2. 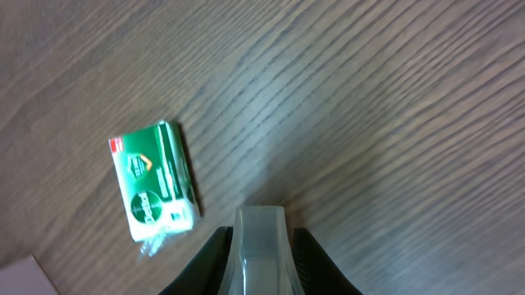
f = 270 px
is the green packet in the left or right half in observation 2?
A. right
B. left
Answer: B
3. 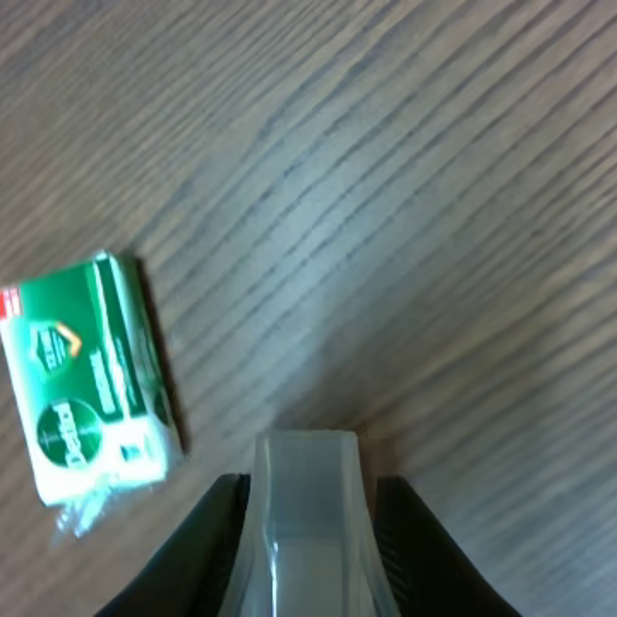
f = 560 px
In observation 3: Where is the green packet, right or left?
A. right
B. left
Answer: B
